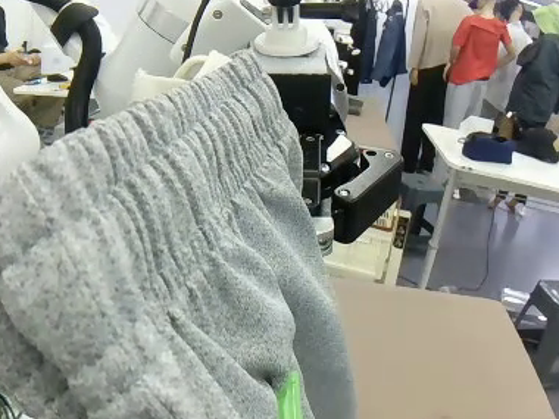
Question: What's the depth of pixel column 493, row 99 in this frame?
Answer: 3.82 meters.

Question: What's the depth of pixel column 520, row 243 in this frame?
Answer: 3.34 meters.

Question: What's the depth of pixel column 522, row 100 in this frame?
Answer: 3.56 meters.

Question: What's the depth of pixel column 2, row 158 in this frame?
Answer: 0.67 meters.

